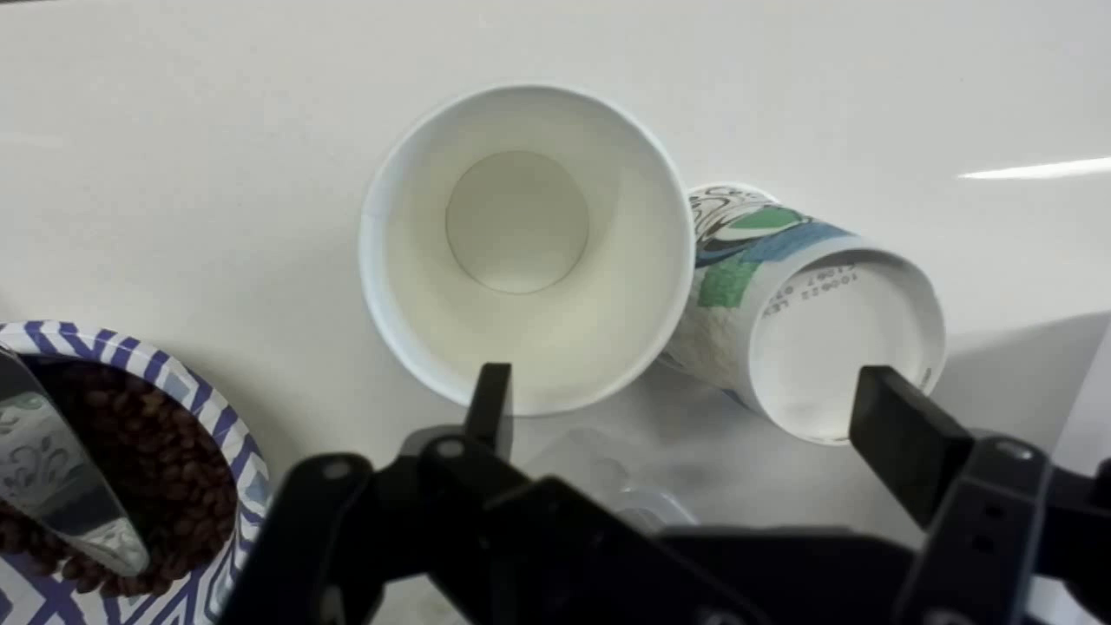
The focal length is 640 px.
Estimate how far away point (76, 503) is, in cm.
24.1
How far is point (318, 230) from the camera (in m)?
0.270
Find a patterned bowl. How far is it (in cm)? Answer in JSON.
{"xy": [106, 345], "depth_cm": 23.5}
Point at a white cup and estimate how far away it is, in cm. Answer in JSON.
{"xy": [526, 244], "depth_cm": 27.6}
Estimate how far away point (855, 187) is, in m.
0.288
